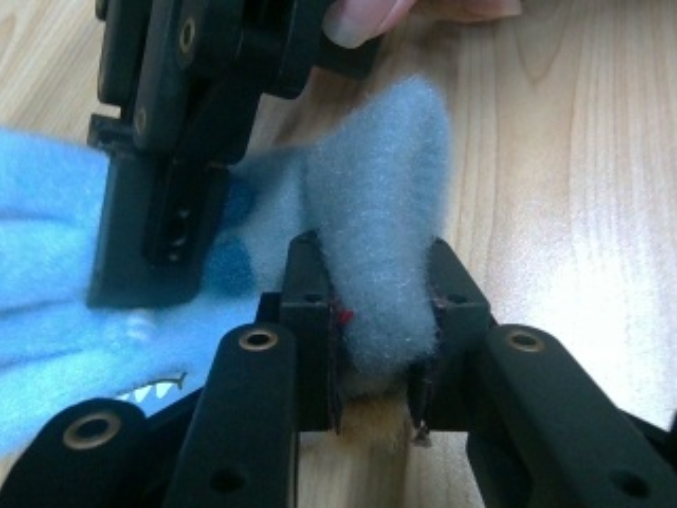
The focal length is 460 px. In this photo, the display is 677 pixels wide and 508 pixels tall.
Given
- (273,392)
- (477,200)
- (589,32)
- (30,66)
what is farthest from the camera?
(30,66)

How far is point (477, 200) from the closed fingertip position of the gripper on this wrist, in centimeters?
4.4

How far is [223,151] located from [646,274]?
4.16 inches

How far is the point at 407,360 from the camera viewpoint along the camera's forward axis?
0.262 ft

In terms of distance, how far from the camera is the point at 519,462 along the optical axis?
0.06 meters

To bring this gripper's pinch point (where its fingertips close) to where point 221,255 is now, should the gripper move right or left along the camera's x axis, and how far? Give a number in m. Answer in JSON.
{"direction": "left", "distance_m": 0.032}

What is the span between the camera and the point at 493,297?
0.384 feet

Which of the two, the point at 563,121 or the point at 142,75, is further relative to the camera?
the point at 563,121

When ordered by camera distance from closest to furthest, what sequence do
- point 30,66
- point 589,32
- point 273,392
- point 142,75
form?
point 273,392, point 142,75, point 589,32, point 30,66

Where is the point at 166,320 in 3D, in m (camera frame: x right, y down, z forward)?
(-0.036, 0.014, 0.095)

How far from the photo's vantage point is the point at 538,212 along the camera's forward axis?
0.417 feet

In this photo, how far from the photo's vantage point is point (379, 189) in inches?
3.31

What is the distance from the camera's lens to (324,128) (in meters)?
0.15

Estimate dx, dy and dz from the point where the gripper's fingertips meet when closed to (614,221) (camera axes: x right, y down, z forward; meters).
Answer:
(0.067, -0.015, 0.011)

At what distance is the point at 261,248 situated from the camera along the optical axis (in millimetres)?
103

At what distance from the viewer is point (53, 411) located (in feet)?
0.28

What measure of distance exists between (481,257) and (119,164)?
90 millimetres

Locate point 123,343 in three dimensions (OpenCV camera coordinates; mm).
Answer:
(-44, 19, 92)

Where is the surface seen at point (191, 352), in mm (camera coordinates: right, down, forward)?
(-31, 20, 94)

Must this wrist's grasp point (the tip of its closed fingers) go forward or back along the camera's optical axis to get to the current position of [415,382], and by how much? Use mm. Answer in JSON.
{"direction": "back", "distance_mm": 29}

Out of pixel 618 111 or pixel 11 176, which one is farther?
pixel 618 111

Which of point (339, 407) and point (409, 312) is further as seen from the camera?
point (339, 407)

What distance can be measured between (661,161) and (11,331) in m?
0.17

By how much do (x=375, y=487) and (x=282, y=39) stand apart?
3.60 inches

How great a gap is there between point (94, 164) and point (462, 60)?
12.1cm

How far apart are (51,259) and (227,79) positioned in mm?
56

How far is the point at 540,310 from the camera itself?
114 millimetres
